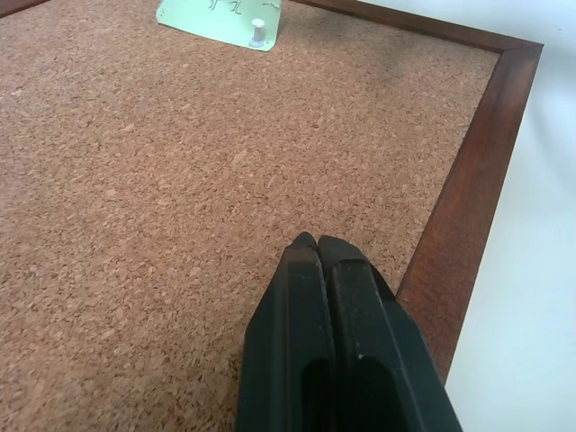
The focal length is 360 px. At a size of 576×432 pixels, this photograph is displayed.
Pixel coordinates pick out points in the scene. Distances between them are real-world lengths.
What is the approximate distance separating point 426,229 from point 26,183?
0.135 meters

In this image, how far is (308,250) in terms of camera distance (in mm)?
89

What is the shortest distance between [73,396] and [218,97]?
122 millimetres

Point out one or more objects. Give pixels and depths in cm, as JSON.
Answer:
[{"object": "pale pushpin", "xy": [258, 31], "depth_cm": 18.8}]

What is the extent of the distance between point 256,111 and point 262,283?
82 mm

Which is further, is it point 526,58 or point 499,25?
point 499,25

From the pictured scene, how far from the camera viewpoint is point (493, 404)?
0.289 ft

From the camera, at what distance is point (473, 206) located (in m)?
0.118

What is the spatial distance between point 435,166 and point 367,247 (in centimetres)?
4.8

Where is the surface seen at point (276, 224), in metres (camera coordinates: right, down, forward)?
(-0.003, 0.001, 0.112)

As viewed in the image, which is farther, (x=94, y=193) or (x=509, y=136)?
(x=509, y=136)

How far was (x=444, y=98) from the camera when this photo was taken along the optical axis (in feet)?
0.525

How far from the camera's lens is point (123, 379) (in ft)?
0.271

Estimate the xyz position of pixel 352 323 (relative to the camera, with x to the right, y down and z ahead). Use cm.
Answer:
(1.2, 1.8, 6.3)

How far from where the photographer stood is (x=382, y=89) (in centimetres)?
16.3

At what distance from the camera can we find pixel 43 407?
0.258 feet

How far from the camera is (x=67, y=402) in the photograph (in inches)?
3.12

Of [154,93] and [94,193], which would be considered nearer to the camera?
[94,193]
